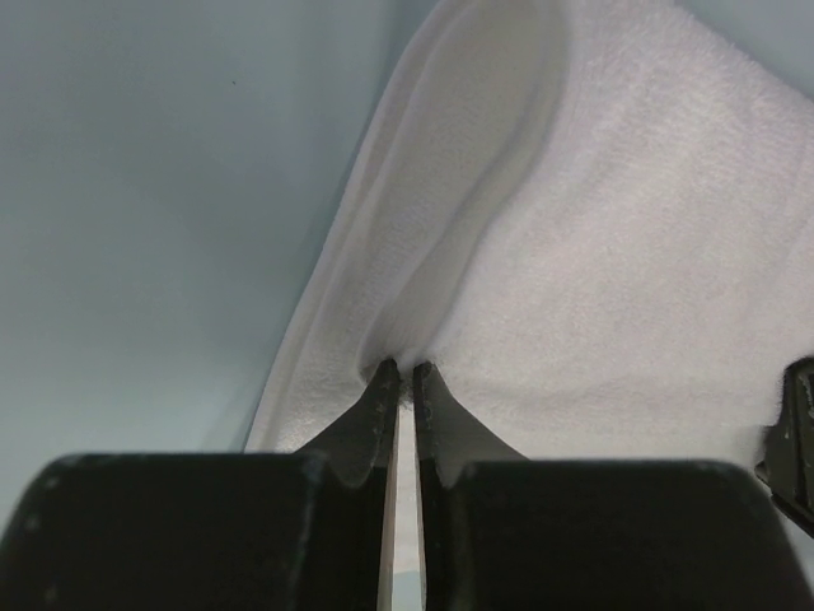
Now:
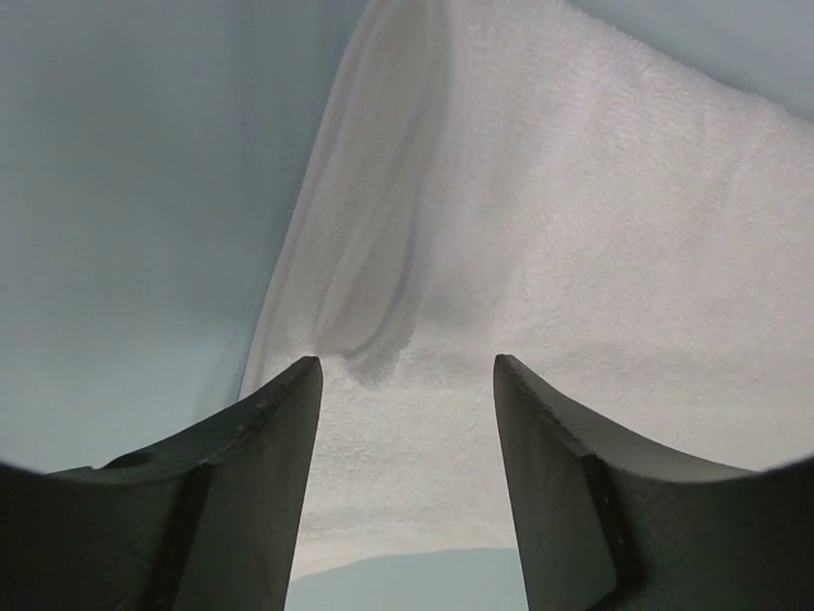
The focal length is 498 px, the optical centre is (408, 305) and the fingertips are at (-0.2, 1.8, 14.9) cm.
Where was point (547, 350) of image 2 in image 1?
[580, 381]
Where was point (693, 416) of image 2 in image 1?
[713, 443]
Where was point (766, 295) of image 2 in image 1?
[804, 327]
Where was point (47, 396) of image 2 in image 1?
out of view
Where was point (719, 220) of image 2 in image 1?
[784, 257]
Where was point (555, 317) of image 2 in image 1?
[597, 351]
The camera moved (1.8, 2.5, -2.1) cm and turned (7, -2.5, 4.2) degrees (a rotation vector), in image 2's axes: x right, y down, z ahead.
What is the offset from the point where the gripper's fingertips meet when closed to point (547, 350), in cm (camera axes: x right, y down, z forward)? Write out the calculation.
Same point in image 1: (580, 381)
Lens distortion: small
With the camera's turn undone = (580, 381) rotated by (-7, 2.5, -4.2) degrees = (617, 432)
Shift in y = 432 - 350 = 82 px
Pixels from centre = 432 - 305 = 127 px
Depth = (focal length * move down - pixels from centre * move ahead) / shift = (498 * 2.5 - 127 * (-2.1)) / 82 = (1245 - (-266.7)) / 82 = 1511.7 / 82 = 18.4 cm
Right of the camera = (x - centre x) * depth / focal length = (547 - 408) * 18.4 / 498 = 5.1 cm
Down from the camera = (y - centre y) * depth / focal length = (350 - 305) * 18.4 / 498 = 1.7 cm
From the fingertips = (right, down, depth) - fingertips = (5.1, 1.7, 18.4) - (-0.2, 1.8, 14.9) = (5.3, -0.1, 3.5) cm
Between the fingers? no
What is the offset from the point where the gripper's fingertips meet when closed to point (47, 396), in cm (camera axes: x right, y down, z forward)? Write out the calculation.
Same point in image 1: out of view, so can't triangulate
Depth: about 14.5 cm
Right of the camera = (x - centre x) * depth / focal length = (47 - 408) * 14.5 / 498 = -10.5 cm
Down from the camera = (y - centre y) * depth / focal length = (396 - 305) * 14.5 / 498 = 2.6 cm
From the fingertips = (right, down, depth) - fingertips = (-10.5, 2.6, 14.5) - (-0.2, 1.8, 14.9) = (-10.3, 0.8, -0.4) cm
Between the fingers? no
